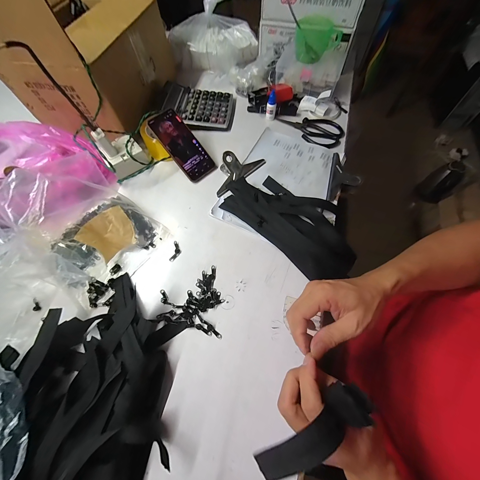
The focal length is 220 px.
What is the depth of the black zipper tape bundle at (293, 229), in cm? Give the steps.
Opposite edges: (229, 182), (346, 277)
Physical span across the line of sight ≈ 30.9 cm
Span in the image = sqrt((346 - 229)^2 + (277 - 182)^2) = 151 px
Distance from the camera = focal length * physical span / span in the image = 220 * 30.9 / 151 = 45.0 cm
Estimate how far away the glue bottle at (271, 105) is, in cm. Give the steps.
Opposite edges: (273, 89), (269, 120)
Physical span across the line of sight ≈ 8.5 cm
Span in the image = sqrt((273 - 269)^2 + (120 - 89)^2) = 31 px
Distance from the camera = focal length * physical span / span in the image = 220 * 8.5 / 31 = 60.3 cm
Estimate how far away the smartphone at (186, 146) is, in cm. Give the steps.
Opposite edges: (157, 114), (205, 176)
Physical span across the line of sight ≈ 18.2 cm
Span in the image = sqrt((205 - 157)^2 + (176 - 114)^2) = 78 px
Distance from the camera = focal length * physical span / span in the image = 220 * 18.2 / 78 = 51.3 cm
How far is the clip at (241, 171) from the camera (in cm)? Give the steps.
Opposite edges: (216, 196), (265, 160)
Physical span across the line of sight ≈ 13.7 cm
Span in the image = sqrt((265 - 216)^2 + (196 - 160)^2) = 61 px
Distance from the camera = focal length * physical span / span in the image = 220 * 13.7 / 61 = 49.4 cm
